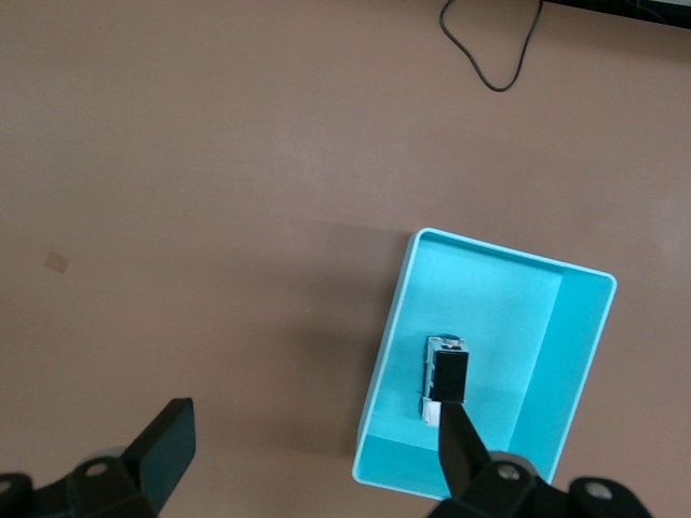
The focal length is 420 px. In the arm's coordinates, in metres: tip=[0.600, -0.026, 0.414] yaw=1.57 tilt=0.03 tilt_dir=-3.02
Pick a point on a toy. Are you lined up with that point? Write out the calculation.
Toy: at (445, 377)
Where the gripper would land: (338, 278)
Gap right in the picture ≈ 0.136 m
Gap up in the picture ≈ -0.122 m
Picture right, in the arm's axes = (cos(yaw), sin(yaw)) = (cos(1.57), sin(1.57)) = (0.001, 1.000)
Picture up, in the arm's axes = (-sin(yaw), cos(yaw)) = (-1.000, 0.001)
Move = gap right × picture right + gap up × picture up = 0.136 × (0.001, 1.000) + (-0.122) × (-1.000, 0.001) = (0.122, 0.136) m
New position = tip + move = (0.600, -0.026) + (0.122, 0.136) = (0.722, 0.110) m
Length of the move = √(0.122² + 0.136²) = 0.183 m
Lined up (within 0.02 m)? 0.183 ≥ 0.02, so no
